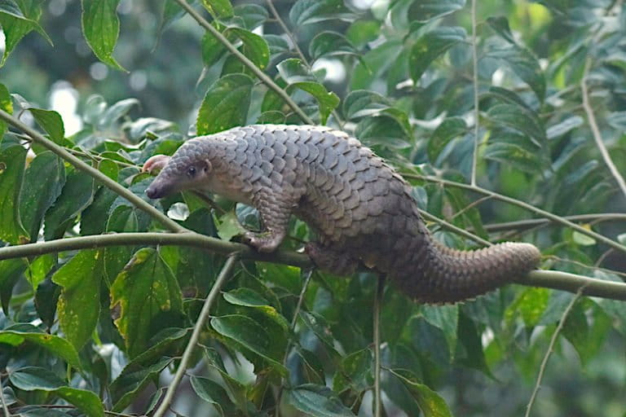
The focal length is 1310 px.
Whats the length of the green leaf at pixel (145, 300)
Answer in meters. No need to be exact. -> About 0.13 meters
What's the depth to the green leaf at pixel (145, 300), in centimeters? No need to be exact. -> About 160 centimeters
